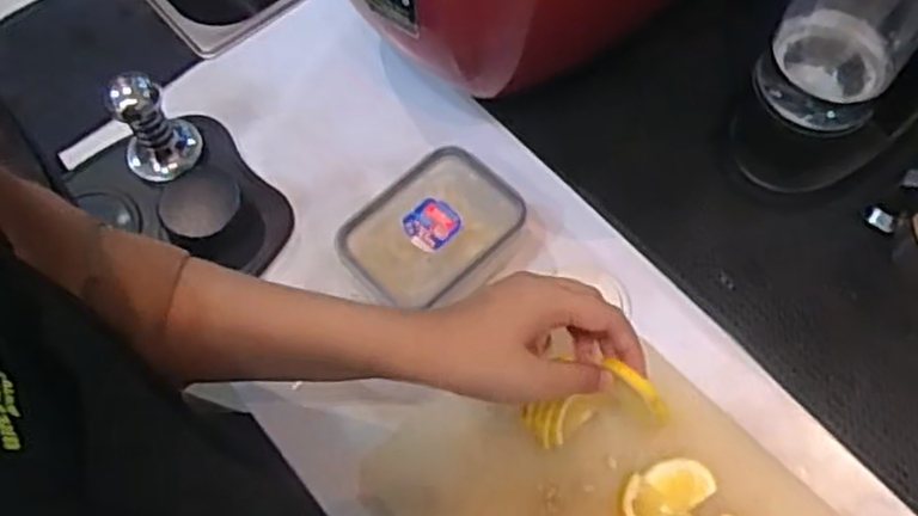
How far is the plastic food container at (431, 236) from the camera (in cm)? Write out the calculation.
Edge pixels: (366, 283), (499, 176)
True size ≈ 12.2 cm
Apparent size = √((499 - 366)² + (283 - 176)²) = 171 px
Focal length ≈ 840 px
Distance = focal length × true size / apparent size = 840 × 12.2 / 171 = 59.9 cm
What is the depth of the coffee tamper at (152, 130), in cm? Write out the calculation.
Edge pixels: (110, 82), (190, 170)
True size ≈ 8.9 cm
Apparent size = √((190 - 110)² + (170 - 82)²) = 119 px
Distance = focal length × true size / apparent size = 840 × 8.9 / 119 = 62.8 cm
